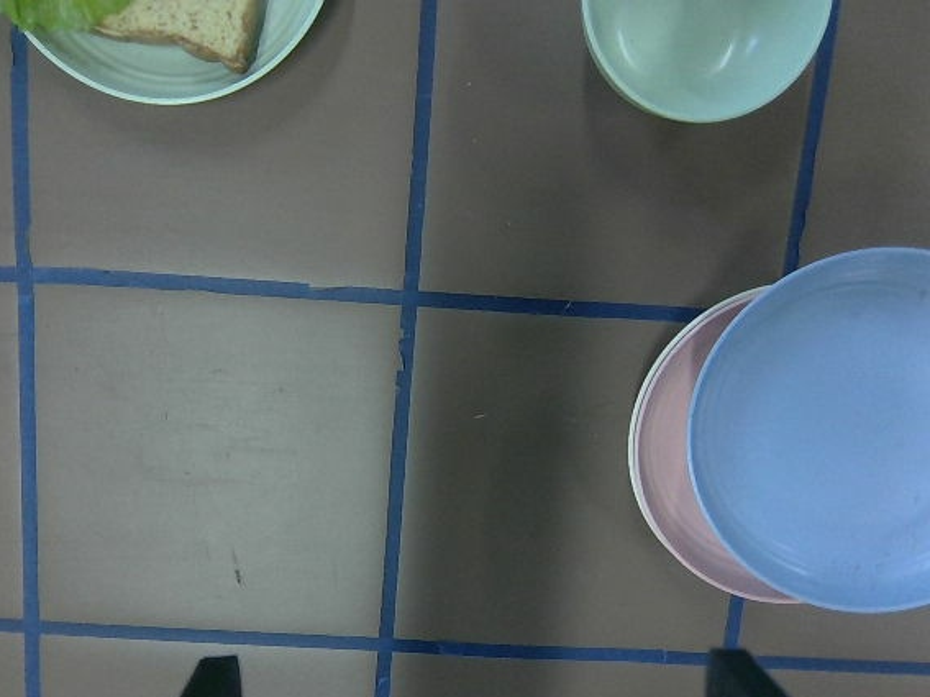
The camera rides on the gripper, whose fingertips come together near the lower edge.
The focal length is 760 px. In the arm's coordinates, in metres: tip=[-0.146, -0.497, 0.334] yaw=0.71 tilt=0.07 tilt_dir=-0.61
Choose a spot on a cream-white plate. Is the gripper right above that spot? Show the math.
Cream-white plate: pixel (133, 72)
Going straight down, the gripper lands at: (419, 391)
Error right in the image ~ -0.169 m
Error up in the image ~ 0.196 m
Image right, in the arm's axes = (cos(yaw), sin(yaw)) = (cos(0.71), sin(0.71)) = (0.758, 0.652)
Image up, in the arm's axes = (-sin(yaw), cos(yaw)) = (-0.652, 0.758)
Move = error right * image right + error up * image up = -0.169 * (0.758, 0.652) + 0.196 * (-0.652, 0.758) = (-0.256, 0.038) m
Target = tip + move = (-0.146, -0.497) + (-0.256, 0.038) = (-0.402, -0.459) m
Length of the move = sqrt((-0.256)**2 + 0.038**2) = 0.259 m
Lined up (within 0.02 m)? 0.259 >= 0.02, so no
